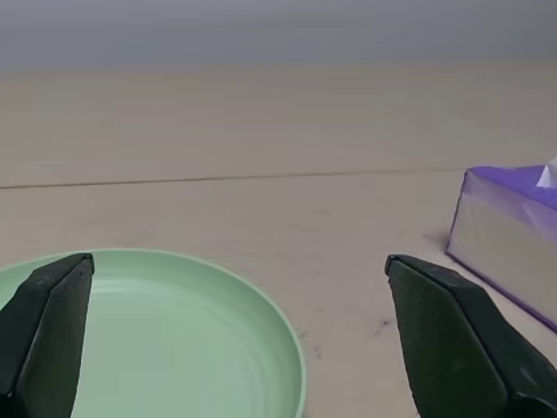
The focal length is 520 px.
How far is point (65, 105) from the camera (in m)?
0.747
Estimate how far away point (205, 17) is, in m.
1.206
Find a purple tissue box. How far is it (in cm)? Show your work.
Position in the image: (551, 246)
Edge pixels: (537, 167), (537, 317)
Apparent size = 317 − 167 = 150 px
Physical size ≈ 8.6 cm
Depth = focal length × physical size ÷ apparent size = 520 × 8.6 ÷ 150 = 29.8 cm
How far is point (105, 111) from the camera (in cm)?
71.1
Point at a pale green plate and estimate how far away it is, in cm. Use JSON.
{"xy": [193, 360], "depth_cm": 25.0}
